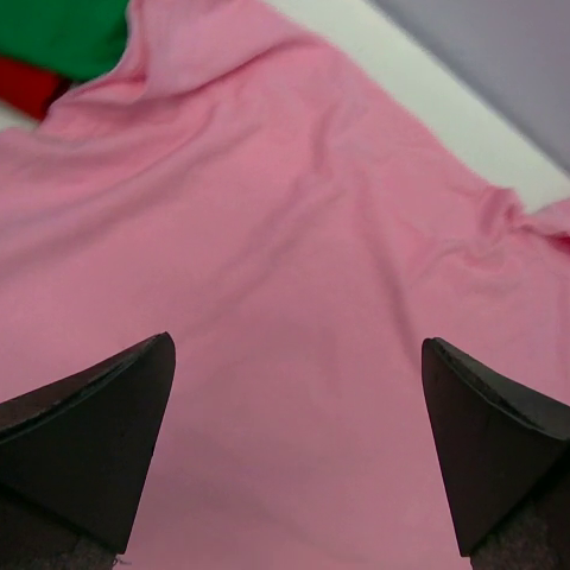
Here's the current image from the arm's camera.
To be in line with the red cloth located at column 27, row 88, the fingertips should slide 16.5 cm to the left.
Right now, the green cloth located at column 75, row 38 is 25.4 cm from the gripper tips.
The distance between the camera and the pink t-shirt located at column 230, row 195 comes out to 33.1 cm.
With respect to the fingers, the pink t-shirt is located on the left.
